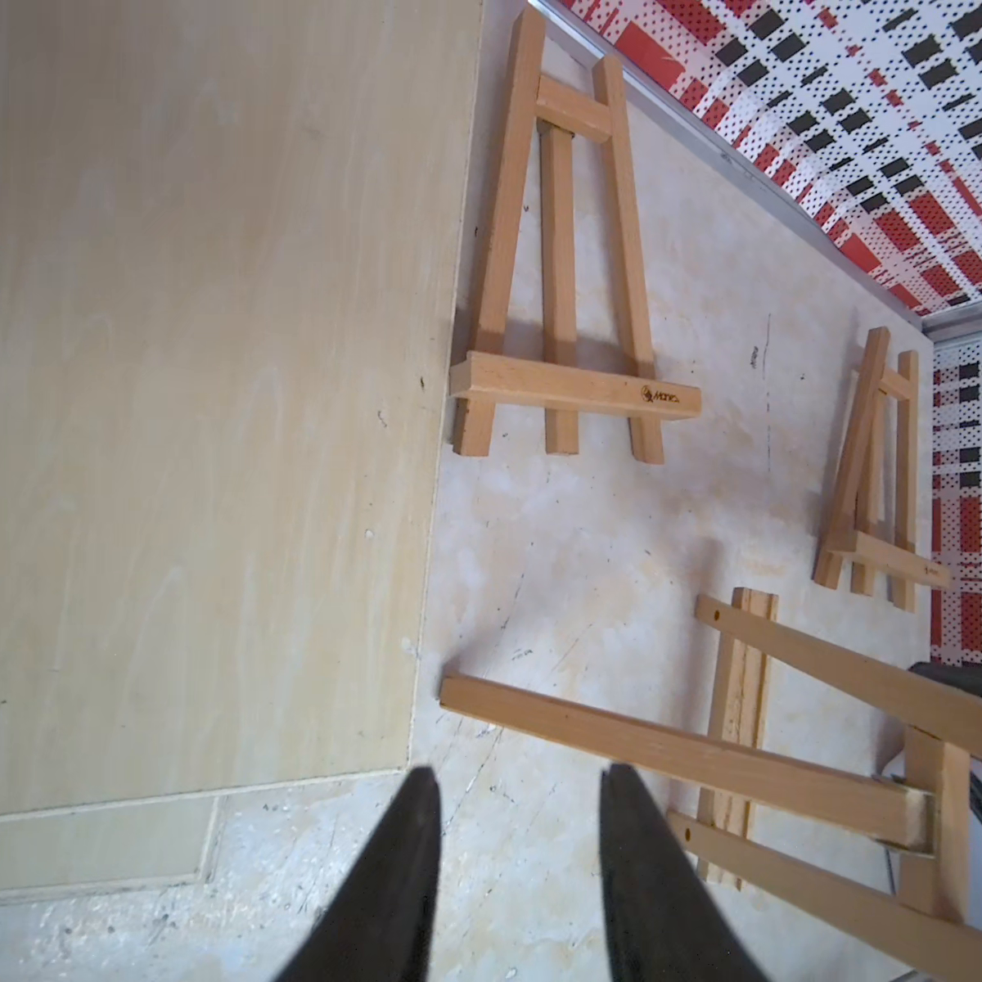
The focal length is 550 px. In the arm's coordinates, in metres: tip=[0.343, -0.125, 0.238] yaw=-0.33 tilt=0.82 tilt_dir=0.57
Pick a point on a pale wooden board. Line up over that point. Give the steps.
Pale wooden board: at (20, 857)
Spot straight below the gripper: (272, 650)
Offset right in the image ~ -0.090 m
Offset up in the image ~ -0.068 m
Image right, in the arm's axes = (cos(yaw), sin(yaw)) = (cos(-0.33), sin(-0.33)) = (0.946, -0.324)
Image up, in the arm's axes = (-sin(yaw), cos(yaw)) = (0.324, 0.946)
Move = offset right * image right + offset up * image up = -0.090 * (0.946, -0.324) + (-0.068) * (0.324, 0.946) = (-0.107, -0.035) m
New position = tip + move = (0.343, -0.125) + (-0.107, -0.035) = (0.236, -0.160) m
Length of the move = sqrt((-0.107)**2 + (-0.035)**2) = 0.113 m
Lined up to begin with (within 0.02 m)? 0.113 >= 0.02, so no
